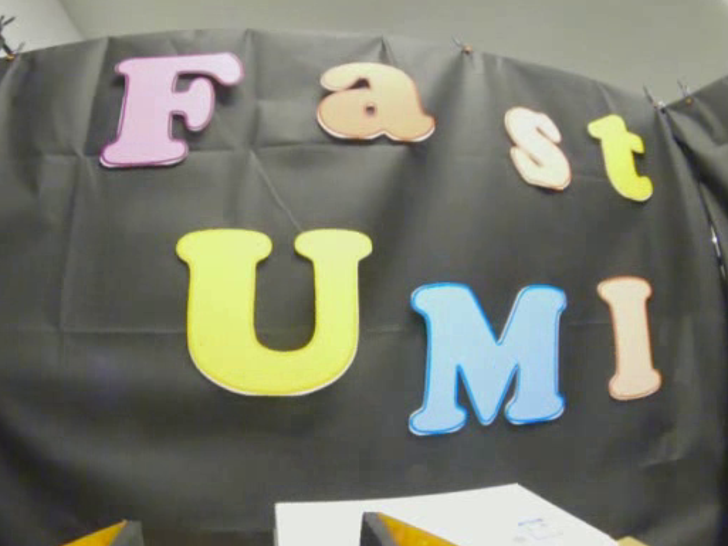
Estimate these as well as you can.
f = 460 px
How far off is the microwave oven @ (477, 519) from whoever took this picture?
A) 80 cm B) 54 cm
B) 54 cm
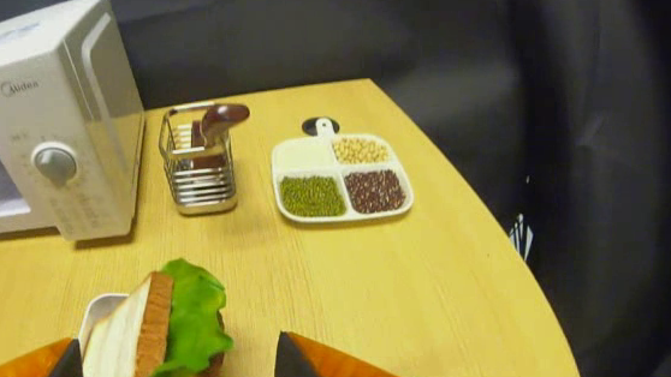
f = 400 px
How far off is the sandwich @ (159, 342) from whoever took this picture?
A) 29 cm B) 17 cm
B) 17 cm
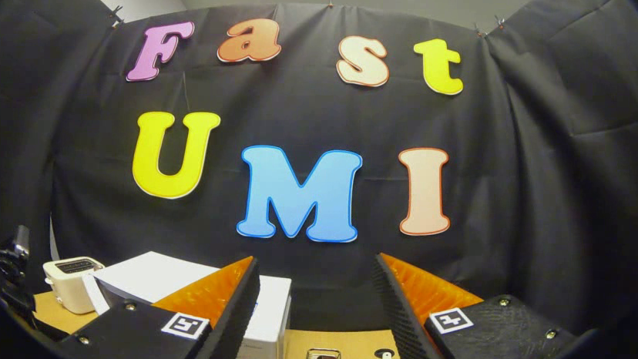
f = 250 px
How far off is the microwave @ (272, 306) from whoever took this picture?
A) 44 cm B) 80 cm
A) 44 cm
